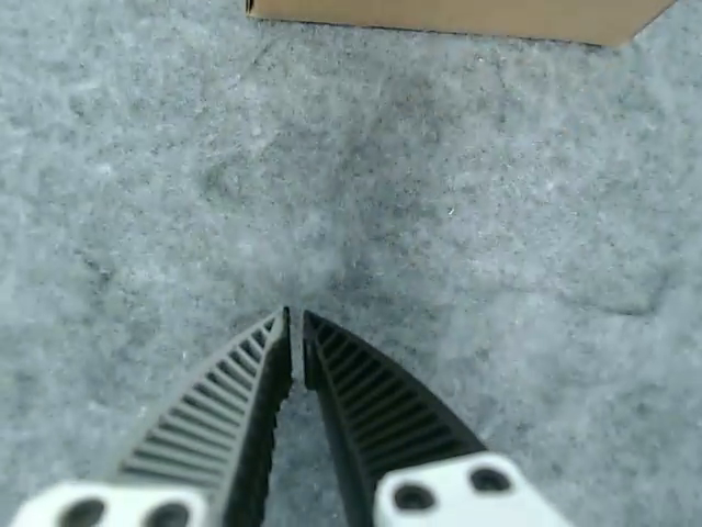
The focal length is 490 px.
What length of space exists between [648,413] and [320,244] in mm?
124

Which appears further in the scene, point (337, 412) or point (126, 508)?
point (337, 412)

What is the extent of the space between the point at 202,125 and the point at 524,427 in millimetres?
146

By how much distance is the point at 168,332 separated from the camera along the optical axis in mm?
154

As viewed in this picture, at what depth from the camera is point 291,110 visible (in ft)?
0.548

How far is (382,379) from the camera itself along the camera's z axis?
0.356 feet

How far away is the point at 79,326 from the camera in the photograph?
0.151 m

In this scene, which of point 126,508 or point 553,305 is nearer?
point 126,508

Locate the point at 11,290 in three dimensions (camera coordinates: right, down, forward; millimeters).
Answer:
(-103, 7, 150)

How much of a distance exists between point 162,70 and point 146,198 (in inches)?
1.69

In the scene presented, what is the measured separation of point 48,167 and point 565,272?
17.4 centimetres

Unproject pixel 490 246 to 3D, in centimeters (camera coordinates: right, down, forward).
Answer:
(4.8, -0.8, 17.2)

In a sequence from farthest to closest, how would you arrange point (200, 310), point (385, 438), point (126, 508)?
point (200, 310) > point (385, 438) > point (126, 508)

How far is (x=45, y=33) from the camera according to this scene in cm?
15.9

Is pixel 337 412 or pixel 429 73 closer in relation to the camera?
pixel 337 412

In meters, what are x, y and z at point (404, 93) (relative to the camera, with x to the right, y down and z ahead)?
(0.018, -0.061, 0.172)

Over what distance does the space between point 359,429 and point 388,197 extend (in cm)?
9.3

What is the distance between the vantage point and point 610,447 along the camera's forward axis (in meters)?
0.164

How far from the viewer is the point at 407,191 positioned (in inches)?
6.68

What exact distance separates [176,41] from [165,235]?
0.065m

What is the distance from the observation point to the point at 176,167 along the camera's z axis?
16.1 cm

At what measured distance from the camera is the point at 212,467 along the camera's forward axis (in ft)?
0.280

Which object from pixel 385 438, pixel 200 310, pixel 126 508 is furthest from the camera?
pixel 200 310
